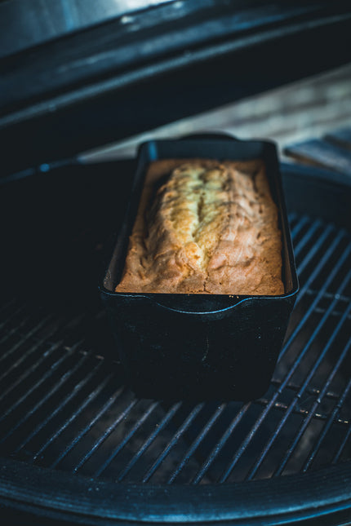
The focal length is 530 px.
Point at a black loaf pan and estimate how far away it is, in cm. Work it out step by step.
Location: (201, 321)
Endpoints: (193, 400), (211, 135)
Span in pixels = sqrt((211 - 193)**2 + (400 - 135)**2) = 266 px
Actual span ~ 20.0 cm
Distance = focal length * actual span / span in pixels = 530 * 20.0 / 266 = 39.8 cm
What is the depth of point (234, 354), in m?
0.399
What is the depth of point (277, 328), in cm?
38.3
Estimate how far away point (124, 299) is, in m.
0.373
